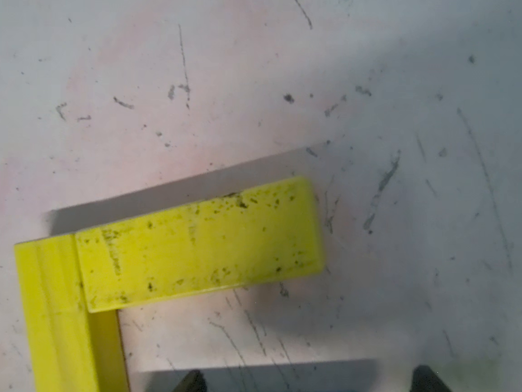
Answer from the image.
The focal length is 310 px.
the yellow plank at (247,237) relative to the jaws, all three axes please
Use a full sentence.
The fingertips will meet the yellow plank at (247,237) after a gripper-frame move of 0.019 m left, 0.033 m up and 0.026 m forward.
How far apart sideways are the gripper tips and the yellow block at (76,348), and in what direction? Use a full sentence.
Lining my fingers up with the yellow block at (76,348) takes a sideways move of 0.088 m left.
